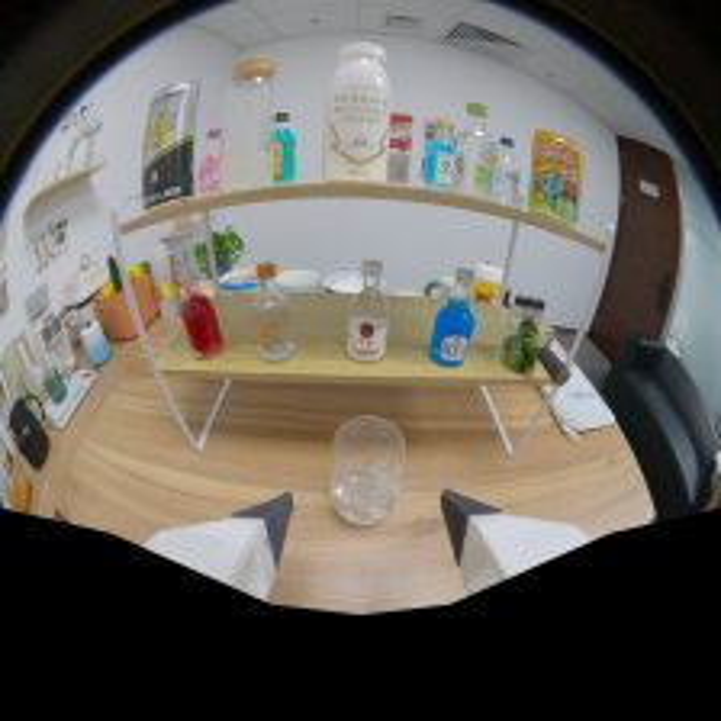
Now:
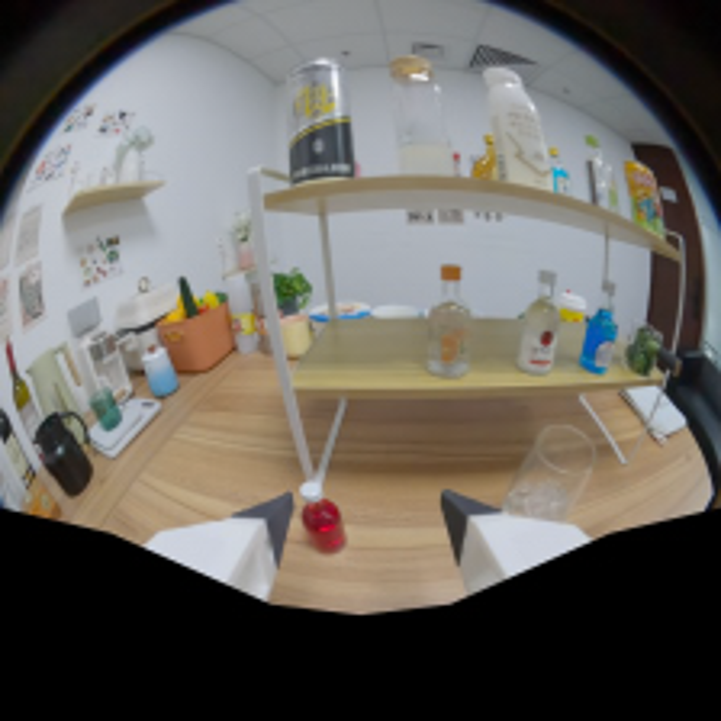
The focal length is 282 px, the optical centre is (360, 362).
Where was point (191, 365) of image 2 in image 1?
[121, 334]
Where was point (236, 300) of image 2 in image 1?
[159, 270]
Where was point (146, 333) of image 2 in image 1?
[85, 307]
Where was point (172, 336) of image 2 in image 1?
[105, 309]
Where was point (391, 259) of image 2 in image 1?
[329, 214]
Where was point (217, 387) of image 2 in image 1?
[139, 354]
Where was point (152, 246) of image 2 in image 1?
[95, 220]
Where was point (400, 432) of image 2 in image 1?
[277, 398]
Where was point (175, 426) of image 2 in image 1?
[106, 394]
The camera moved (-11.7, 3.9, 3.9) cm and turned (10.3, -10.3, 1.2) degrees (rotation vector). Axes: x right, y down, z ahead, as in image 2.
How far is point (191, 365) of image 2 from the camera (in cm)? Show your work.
In image 1: (121, 334)
Lens distortion: too large to triangulate
Depth by eye ≈ 63.2 cm
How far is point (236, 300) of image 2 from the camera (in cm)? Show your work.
In image 1: (159, 270)
Lens distortion: too large to triangulate
Depth by eye ≈ 67.2 cm
